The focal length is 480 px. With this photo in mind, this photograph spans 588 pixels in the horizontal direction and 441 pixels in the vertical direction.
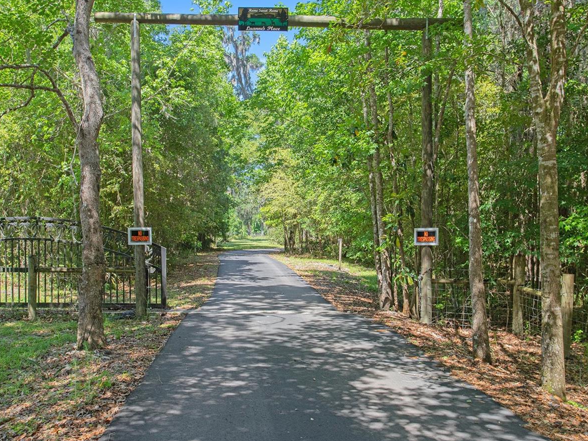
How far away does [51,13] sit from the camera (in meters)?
10.1

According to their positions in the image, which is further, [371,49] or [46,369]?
[371,49]

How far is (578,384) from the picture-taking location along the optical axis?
6628 millimetres

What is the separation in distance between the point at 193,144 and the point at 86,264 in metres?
13.9

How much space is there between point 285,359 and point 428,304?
427 cm

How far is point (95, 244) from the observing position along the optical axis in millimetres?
7337

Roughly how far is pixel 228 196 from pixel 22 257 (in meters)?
20.4

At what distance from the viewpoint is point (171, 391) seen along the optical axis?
5.44 m

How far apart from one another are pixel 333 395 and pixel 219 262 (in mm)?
22835

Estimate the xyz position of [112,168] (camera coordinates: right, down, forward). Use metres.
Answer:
(-6.00, -1.72, 16.01)

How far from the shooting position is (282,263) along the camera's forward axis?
27863 mm

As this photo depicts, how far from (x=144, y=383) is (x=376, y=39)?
29.5 feet

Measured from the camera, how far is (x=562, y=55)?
5.62 metres

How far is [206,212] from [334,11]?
47.7 feet

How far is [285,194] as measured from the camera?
30234 mm

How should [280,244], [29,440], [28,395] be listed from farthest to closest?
[280,244] > [28,395] > [29,440]

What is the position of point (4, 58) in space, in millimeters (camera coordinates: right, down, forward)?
(-6319, -3534, 10620)

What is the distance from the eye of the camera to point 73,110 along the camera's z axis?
14.0m

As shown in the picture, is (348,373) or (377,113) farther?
(377,113)

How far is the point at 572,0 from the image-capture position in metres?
9.80

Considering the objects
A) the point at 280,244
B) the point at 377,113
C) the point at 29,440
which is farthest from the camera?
the point at 280,244

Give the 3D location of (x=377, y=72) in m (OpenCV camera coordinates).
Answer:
(1.76, -3.11, 10.17)

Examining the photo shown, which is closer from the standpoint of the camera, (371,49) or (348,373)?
(348,373)
